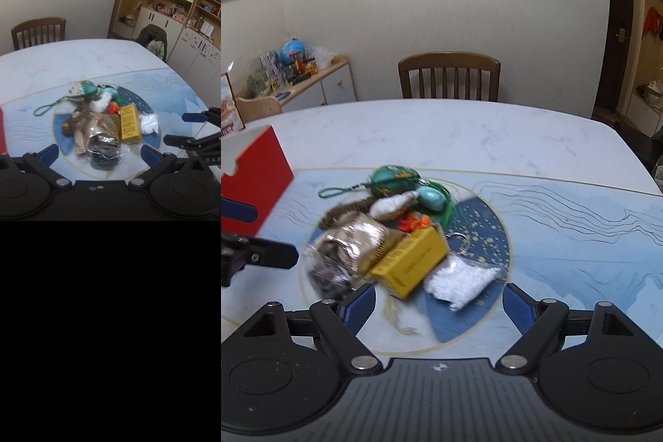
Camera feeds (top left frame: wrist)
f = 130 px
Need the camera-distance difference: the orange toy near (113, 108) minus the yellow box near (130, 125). about 4 centimeters
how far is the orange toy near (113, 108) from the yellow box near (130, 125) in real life about 6 centimeters
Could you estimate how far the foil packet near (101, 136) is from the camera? about 20 centimeters
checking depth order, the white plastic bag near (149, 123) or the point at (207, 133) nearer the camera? the white plastic bag near (149, 123)
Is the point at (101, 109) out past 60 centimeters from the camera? no
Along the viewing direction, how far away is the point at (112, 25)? about 259 centimeters
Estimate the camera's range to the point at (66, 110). about 26 centimeters
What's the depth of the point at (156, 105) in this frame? about 33 centimeters
